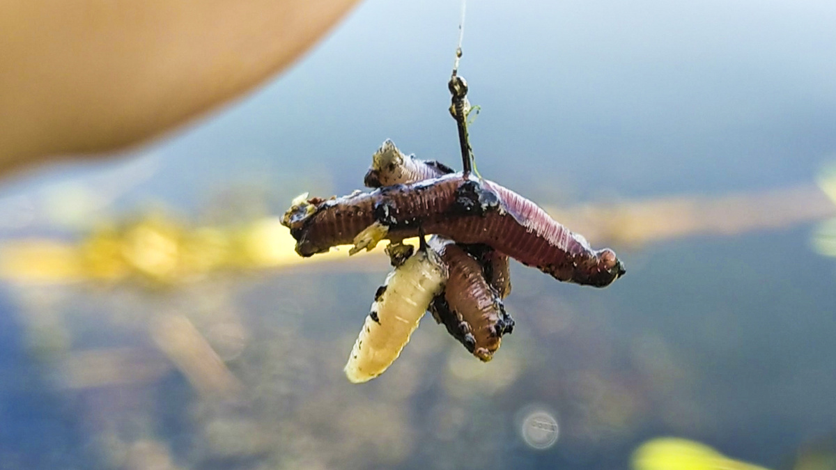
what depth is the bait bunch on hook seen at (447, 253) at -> roughly 6.7 cm
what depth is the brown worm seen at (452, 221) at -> roughly 6.5 cm
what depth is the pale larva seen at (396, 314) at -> roughly 6.5 cm
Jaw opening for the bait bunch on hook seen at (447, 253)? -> roughly 2.5 cm
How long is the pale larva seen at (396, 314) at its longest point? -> roughly 1.1 cm
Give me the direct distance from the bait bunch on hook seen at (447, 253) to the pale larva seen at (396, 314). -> roughly 0.6 cm
